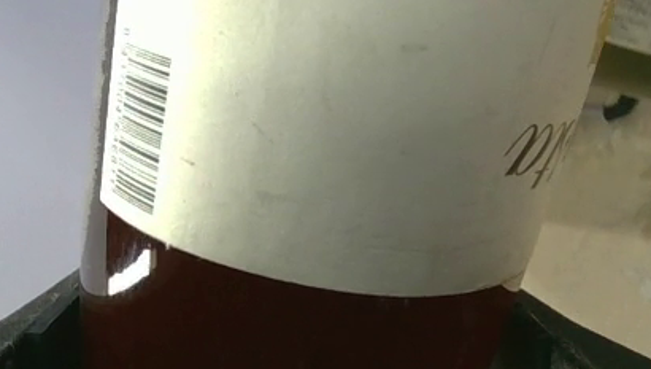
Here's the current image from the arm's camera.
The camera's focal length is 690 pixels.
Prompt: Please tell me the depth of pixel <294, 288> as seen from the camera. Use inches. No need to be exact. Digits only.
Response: 4

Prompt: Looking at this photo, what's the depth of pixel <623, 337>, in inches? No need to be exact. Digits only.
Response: 17

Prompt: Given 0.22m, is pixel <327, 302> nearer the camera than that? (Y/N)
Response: Y

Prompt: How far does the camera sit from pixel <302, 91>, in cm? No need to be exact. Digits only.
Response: 8

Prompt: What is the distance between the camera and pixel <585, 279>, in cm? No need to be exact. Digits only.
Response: 48

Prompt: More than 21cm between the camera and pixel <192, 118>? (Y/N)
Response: N

